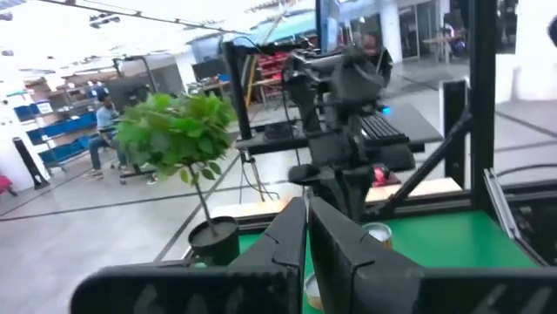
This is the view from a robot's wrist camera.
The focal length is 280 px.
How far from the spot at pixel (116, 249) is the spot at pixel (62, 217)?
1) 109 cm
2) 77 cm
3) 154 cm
3
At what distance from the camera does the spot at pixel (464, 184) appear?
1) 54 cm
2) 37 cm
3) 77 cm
3
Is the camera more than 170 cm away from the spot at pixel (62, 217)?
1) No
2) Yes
2
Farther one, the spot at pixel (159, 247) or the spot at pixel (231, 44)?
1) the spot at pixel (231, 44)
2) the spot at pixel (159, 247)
2
